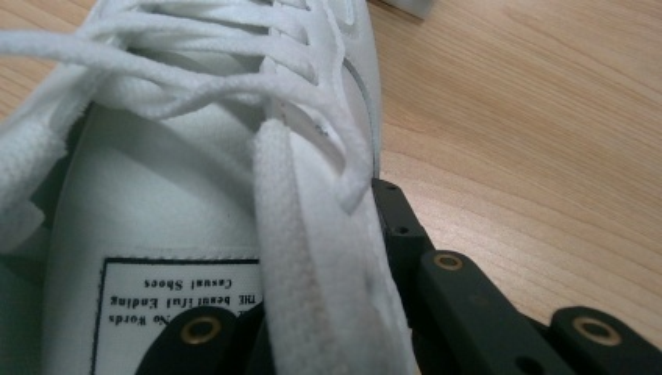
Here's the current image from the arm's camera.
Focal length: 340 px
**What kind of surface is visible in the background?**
A light wood-grain surface.

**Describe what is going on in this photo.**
A white lace-up shoe is seen close up, with its laces at the top and a black-bordered printed label towards the bottom. Black gripper fingers with brass-coloured rings at their joints are at the lower edge, on either side of the shoe's padded edge. Light wood-grain shows behind them.

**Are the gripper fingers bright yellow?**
No, they're black.

**Tell which is farther away: the point at (336, 258) or the spot at (536, 249).**
Looks like the spot at (536, 249).

